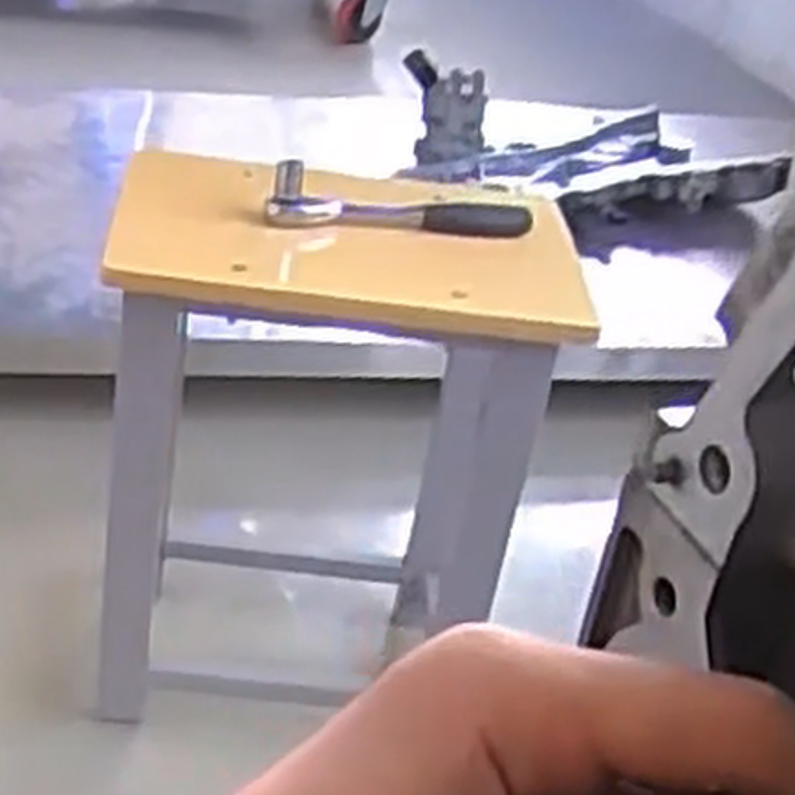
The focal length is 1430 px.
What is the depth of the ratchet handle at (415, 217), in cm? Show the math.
Endpoints: (266, 198), (533, 216)
Actual size: about 19.6 cm
Size in the image = sqrt((533 - 266)^2 + (216 - 198)^2) = 268 px
Distance from the camera = focal length * actual size / size in the image = 1430 * 19.6 / 268 = 104.6 cm
